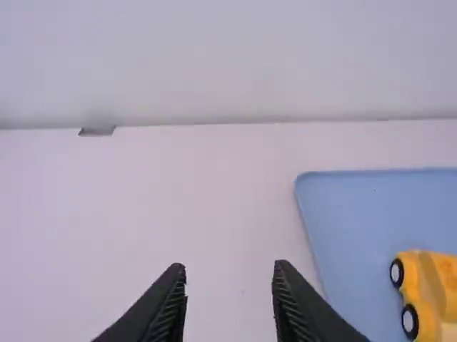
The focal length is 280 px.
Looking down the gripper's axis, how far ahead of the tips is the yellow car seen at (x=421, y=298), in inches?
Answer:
Approx. 4.1in.
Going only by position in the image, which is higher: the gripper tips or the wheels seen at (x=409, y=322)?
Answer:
In the image, the gripper tips appear higher than the wheels seen at (x=409, y=322).
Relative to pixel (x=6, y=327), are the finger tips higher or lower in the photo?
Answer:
The finger tips are higher in the photo.
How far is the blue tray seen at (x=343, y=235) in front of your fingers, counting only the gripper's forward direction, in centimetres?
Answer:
20.9cm or so.
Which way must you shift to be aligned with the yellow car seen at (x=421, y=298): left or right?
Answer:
For the yellow car seen at (x=421, y=298), it's right.
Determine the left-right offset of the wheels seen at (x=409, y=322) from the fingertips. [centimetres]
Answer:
16.2cm right.
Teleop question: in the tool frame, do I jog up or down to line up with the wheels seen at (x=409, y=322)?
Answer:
Move the gripper down.
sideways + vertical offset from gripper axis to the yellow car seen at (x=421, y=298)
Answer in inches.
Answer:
The gripper should go 6.7in right and 5.3in down.
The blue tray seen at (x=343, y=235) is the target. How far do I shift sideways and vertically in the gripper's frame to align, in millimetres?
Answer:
Move 139mm right and 147mm down.
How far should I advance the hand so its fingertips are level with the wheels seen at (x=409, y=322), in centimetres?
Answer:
Roughly 9.8cm.
